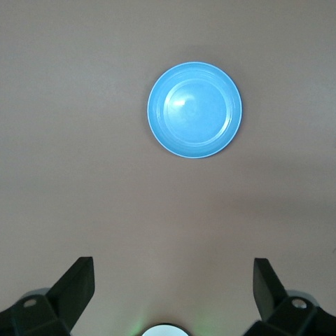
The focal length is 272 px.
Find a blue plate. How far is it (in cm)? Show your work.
Location: (194, 110)
Edge pixels: (194, 61), (194, 158)
Size in pixels = 158 − 61 = 97 px
Actual size ≈ 20.0 cm
Depth = focal length × actual size ÷ size in pixels = 272 × 20.0 ÷ 97 = 56.1 cm
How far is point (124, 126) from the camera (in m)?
0.605
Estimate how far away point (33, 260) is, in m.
0.675
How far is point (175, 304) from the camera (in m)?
0.682
